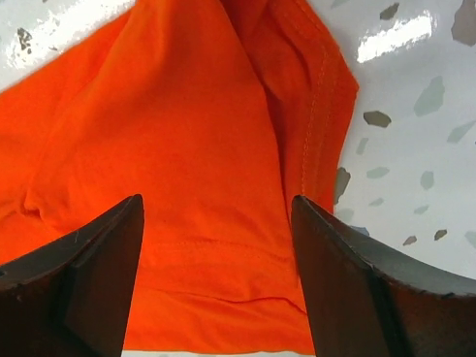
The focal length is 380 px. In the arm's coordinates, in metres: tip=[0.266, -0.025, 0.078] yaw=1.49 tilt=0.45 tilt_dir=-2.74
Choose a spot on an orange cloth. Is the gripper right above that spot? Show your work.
Orange cloth: pixel (206, 104)
Where the gripper would land: (243, 140)
Gap right in the picture ≈ -0.018 m
Gap up in the picture ≈ 0.021 m
Picture right, in the arm's axes = (cos(yaw), sin(yaw)) = (cos(1.49), sin(1.49)) = (0.081, 0.997)
Picture up, in the arm's axes = (-sin(yaw), cos(yaw)) = (-0.997, 0.081)
Move = gap right × picture right + gap up × picture up = -0.018 × (0.081, 0.997) + 0.021 × (-0.997, 0.081) = (-0.022, -0.016) m
Goal = tip + move = (0.266, -0.025) + (-0.022, -0.016) = (0.244, -0.041) m
Distance to move = √((-0.022)² + (-0.016)²) = 0.027 m
Lined up (within 0.02 m)? 0.027 ≥ 0.02, so no
